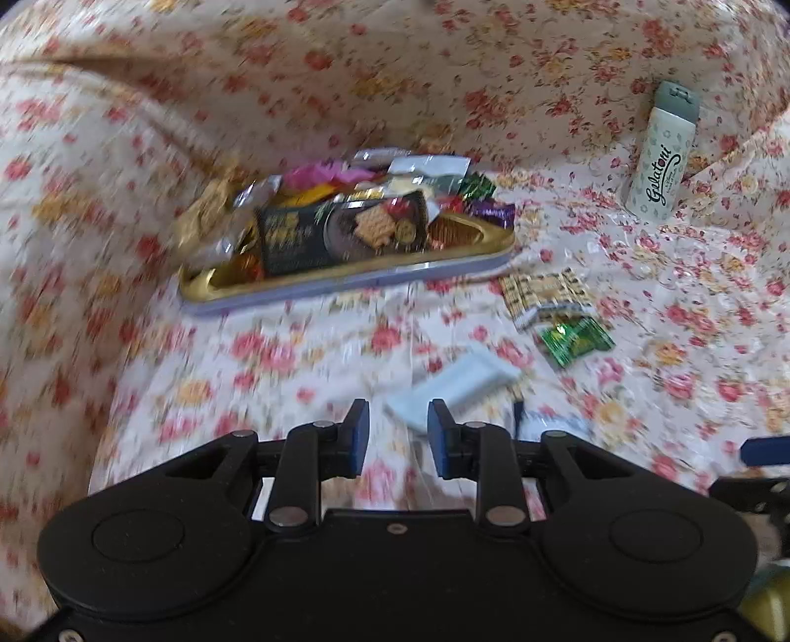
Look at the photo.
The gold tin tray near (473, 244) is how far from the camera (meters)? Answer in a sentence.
In camera coordinates, the gold tin tray near (473, 244) has a depth of 0.289 m.
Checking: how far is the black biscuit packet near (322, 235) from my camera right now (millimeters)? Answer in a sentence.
In camera coordinates, the black biscuit packet near (322, 235) has a depth of 277 mm.
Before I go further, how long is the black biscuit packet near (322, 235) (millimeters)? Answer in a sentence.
Along its longest axis, the black biscuit packet near (322, 235) measures 137 mm.
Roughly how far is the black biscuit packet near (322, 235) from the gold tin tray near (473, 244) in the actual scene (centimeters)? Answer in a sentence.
The distance from the black biscuit packet near (322, 235) to the gold tin tray near (473, 244) is 12.0 cm.
